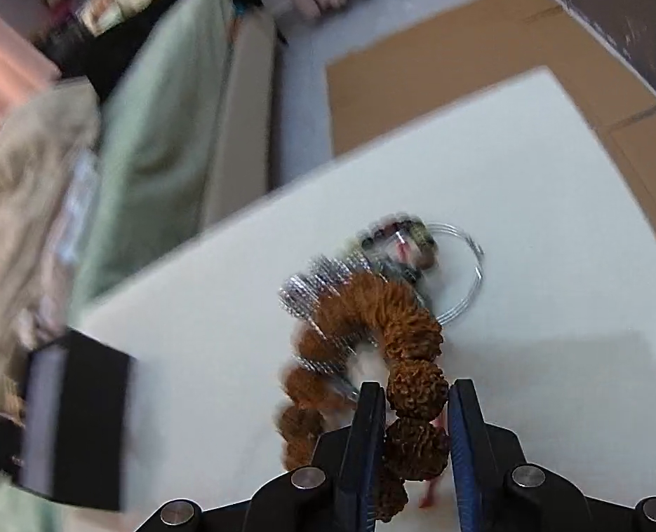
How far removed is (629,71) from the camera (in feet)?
2.137

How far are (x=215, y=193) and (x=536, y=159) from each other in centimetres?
61.9

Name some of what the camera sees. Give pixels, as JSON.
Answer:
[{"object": "brown bead bracelet", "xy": [369, 308]}]

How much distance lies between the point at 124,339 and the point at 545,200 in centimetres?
31.2

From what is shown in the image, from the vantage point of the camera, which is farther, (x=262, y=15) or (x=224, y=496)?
(x=262, y=15)

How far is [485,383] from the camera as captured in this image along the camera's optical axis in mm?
152

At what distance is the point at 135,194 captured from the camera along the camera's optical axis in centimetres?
56.0

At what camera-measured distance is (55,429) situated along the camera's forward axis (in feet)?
0.746

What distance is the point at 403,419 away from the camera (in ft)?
0.384

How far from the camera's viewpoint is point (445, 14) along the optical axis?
1066 millimetres

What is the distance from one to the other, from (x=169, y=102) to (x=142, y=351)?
0.556 metres

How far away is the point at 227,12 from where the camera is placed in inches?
41.34

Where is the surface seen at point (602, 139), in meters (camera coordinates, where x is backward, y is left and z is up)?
(-0.630, -0.473, 0.234)

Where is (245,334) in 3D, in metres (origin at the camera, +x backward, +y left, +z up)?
(-0.241, 0.048, -0.038)

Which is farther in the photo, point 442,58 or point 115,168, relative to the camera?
point 442,58

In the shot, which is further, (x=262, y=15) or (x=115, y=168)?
(x=262, y=15)

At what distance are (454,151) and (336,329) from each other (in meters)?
0.112

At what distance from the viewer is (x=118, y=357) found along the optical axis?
294mm
